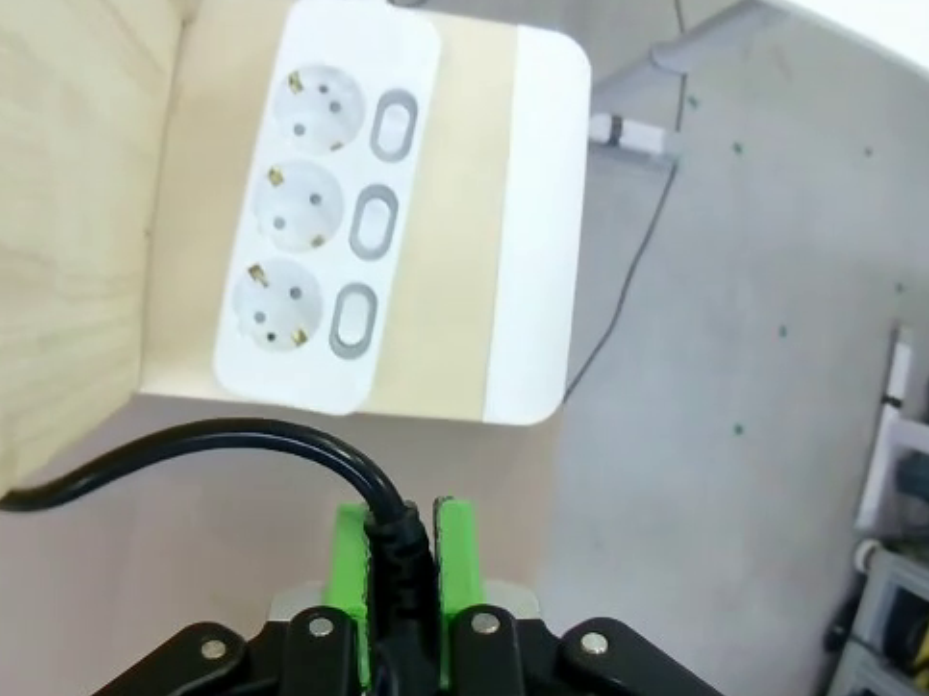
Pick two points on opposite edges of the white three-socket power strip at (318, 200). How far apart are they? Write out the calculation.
Real span ≈ 6.9 cm
Edge pixels: (246, 186), (406, 218)
Apparent span = √((406 − 246)² + (218 − 186)²) = 163 px
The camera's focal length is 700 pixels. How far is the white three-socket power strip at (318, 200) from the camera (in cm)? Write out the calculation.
Depth = focal length × real span ÷ apparent span = 700 × 6.9 ÷ 163 = 29.6 cm
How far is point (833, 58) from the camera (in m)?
1.352
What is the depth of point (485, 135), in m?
0.332
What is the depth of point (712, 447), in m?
1.408
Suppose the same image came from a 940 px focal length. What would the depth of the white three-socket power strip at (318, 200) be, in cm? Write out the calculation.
Depth = focal length × real span ÷ apparent span = 940 × 6.9 ÷ 163 = 39.8 cm
